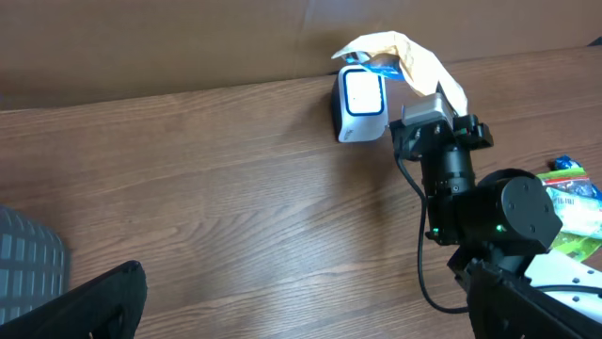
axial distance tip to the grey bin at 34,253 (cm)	20.7
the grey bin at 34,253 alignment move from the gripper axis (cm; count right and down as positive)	[-32.0, 17.5]
